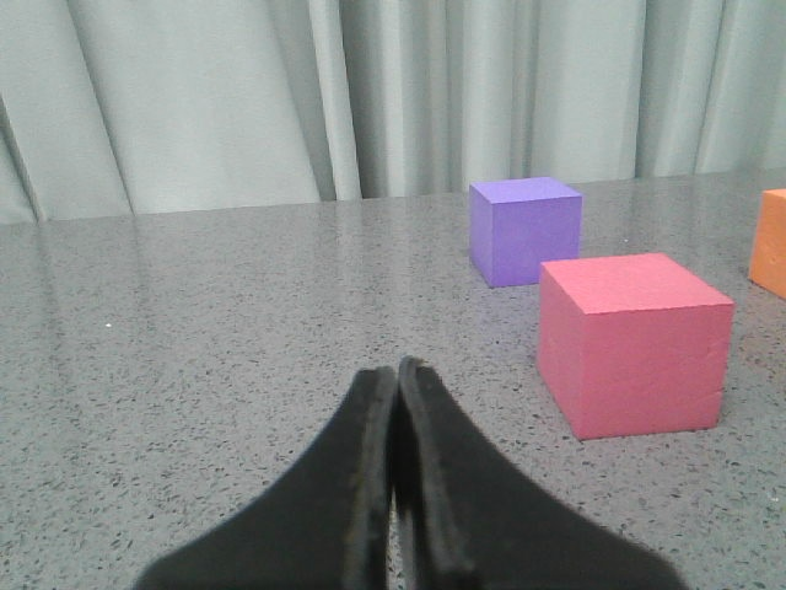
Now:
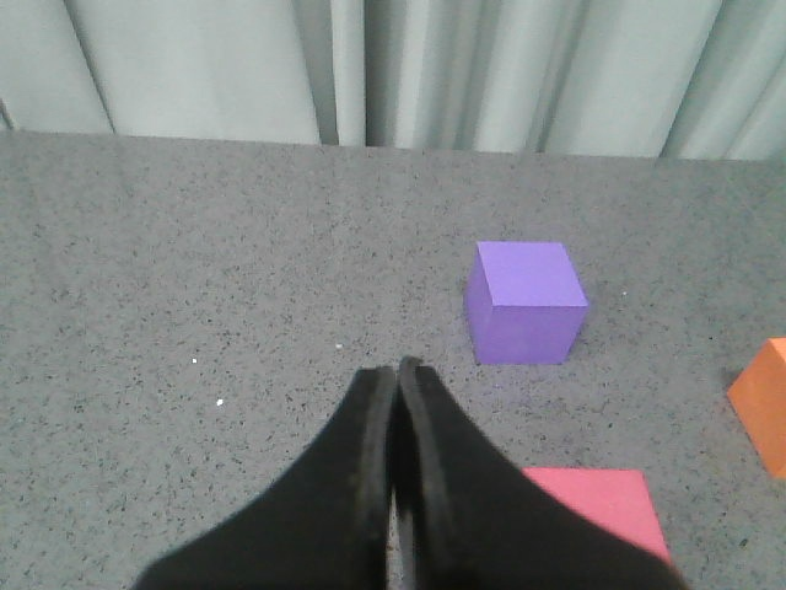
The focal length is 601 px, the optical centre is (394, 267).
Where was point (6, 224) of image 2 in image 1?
[29, 266]
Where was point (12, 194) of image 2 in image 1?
[37, 252]
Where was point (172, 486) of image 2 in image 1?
[187, 384]
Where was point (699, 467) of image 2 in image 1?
[741, 317]
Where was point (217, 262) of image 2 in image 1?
[230, 263]
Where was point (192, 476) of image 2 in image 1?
[208, 376]
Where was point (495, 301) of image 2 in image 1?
[494, 201]
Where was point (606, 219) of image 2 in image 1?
[595, 207]
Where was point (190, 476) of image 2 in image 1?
[207, 377]
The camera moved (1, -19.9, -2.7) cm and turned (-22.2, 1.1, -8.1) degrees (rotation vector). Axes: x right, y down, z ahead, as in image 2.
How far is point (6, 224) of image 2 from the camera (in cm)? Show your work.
Same point in image 1: (29, 266)
Lens distortion: small
Corrected for the turn = (29, 266) rotated by (22.2, -1.1, 8.1) degrees = (-3, -41)
Disparity in y = -41 − 224 = -265 px
Pixels from centre = -41 − 267 = -308 px
Depth = (focal length × move down − pixels from centre × move ahead) ÷ disparity = (601 × (-19.9) − (-308) × (-2.7)) ÷ (-265) = (-11959.9 − 831.6) ÷ (-265) = -12791.5 ÷ (-265) = 48.3 cm
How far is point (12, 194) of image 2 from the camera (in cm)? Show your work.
Same point in image 1: (37, 252)
Lens distortion: small
Corrected for the turn = (37, 252) rotated by (22.2, -1.1, 8.1) degrees = (5, -58)
Disparity in y = -58 − 194 = -252 px
Pixels from centre = -58 − 267 = -325 px
Depth = (focal length × move down − pixels from centre × move ahead) ÷ disparity = (601 × (-19.9) − (-325) × (-2.7)) ÷ (-252) = (-11959.9 − 877.5) ÷ (-252) = -12837.4 ÷ (-252) = 50.9 cm
